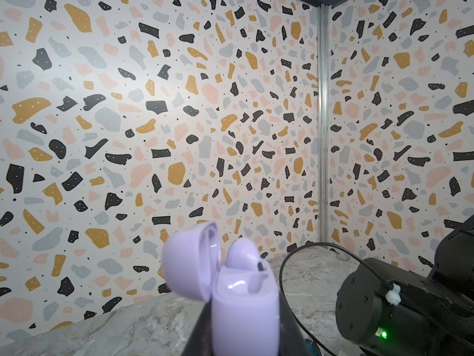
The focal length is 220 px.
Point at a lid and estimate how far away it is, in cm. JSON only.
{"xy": [191, 254], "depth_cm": 7.5}
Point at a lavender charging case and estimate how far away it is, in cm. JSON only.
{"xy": [238, 284], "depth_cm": 7.8}
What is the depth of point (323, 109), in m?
0.951
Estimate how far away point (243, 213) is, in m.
0.813
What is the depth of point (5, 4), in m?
0.460
